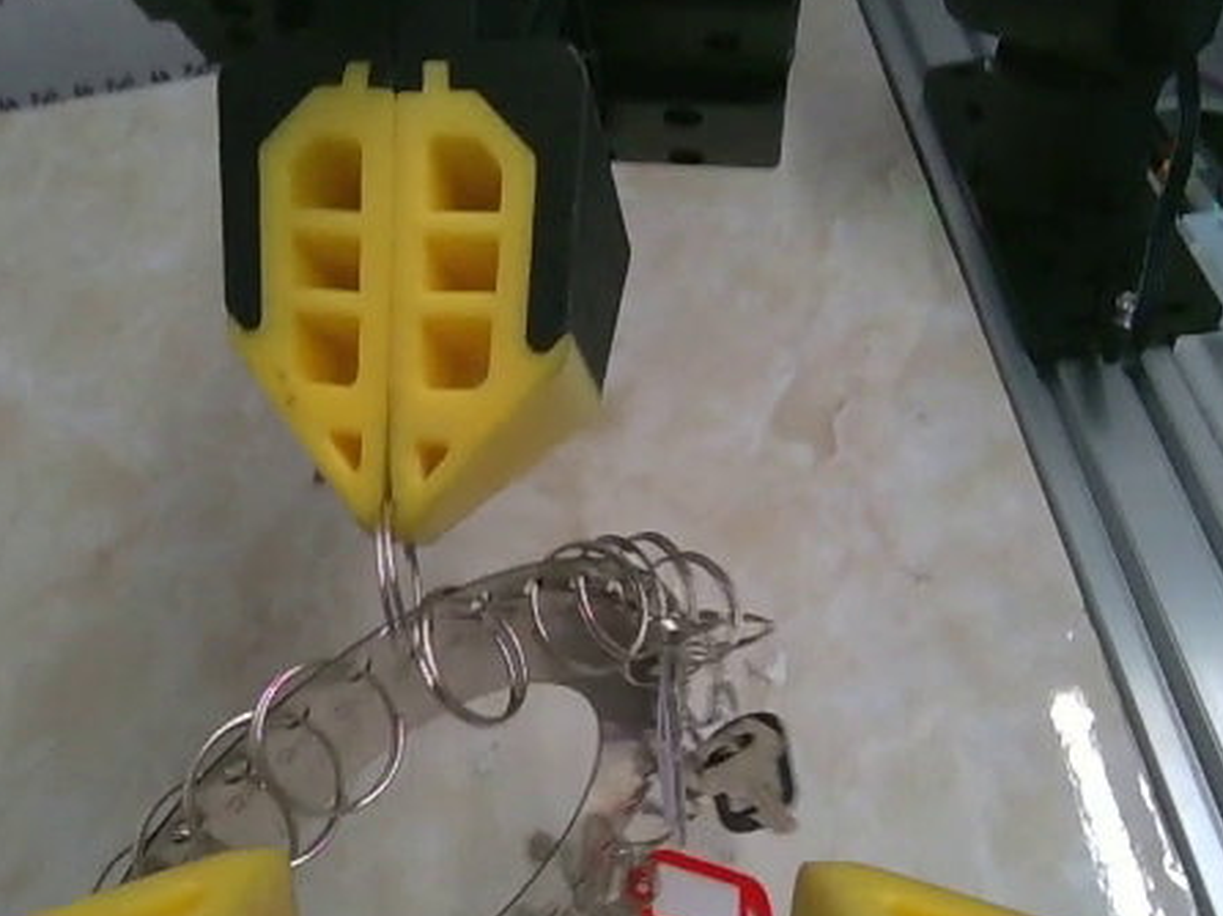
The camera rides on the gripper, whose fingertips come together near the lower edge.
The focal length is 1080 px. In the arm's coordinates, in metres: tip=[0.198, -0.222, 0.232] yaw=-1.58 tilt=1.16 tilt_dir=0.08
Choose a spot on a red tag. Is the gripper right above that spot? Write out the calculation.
Red tag: pixel (697, 900)
Going straight down, the gripper lands: below the image
Gap right in the image: about 0.004 m
Gap up in the image: about 0.075 m
Image right, in the arm's axes = (cos(yaw), sin(yaw)) = (cos(-1.58), sin(-1.58)) = (-0.009, -1.000)
Image up, in the arm's axes = (-sin(yaw), cos(yaw)) = (1.000, -0.009)
Move = gap right * image right + gap up * image up = 0.004 * (-0.009, -1.000) + 0.075 * (1.000, -0.009) = (0.075, -0.005) m
New position = tip + move = (0.198, -0.222) + (0.075, -0.005) = (0.273, -0.227) m
Distance to move = sqrt(0.075^2 + (-0.005)^2) = 0.075 m
Lined up (within 0.02 m)? 0.075 >= 0.02, so no
